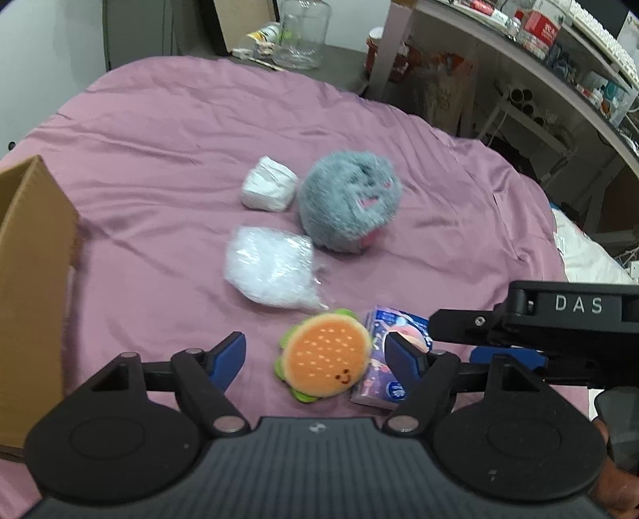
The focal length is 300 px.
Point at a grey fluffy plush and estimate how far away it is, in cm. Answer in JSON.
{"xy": [344, 179], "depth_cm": 21.8}
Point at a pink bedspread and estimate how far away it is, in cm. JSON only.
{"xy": [151, 153], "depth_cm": 28.5}
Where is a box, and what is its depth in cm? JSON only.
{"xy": [378, 388], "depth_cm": 17.9}
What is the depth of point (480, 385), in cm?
8.5
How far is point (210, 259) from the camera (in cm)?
22.2
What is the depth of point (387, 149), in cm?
35.8
